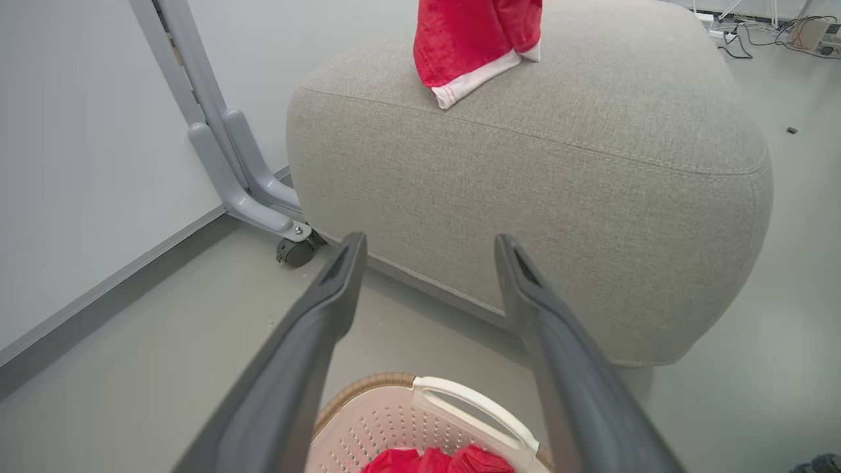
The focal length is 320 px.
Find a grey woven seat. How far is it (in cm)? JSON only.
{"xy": [525, 183], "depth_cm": 29.8}
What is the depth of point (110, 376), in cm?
46.8
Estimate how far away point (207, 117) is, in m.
0.576
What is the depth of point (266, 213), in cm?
63.3
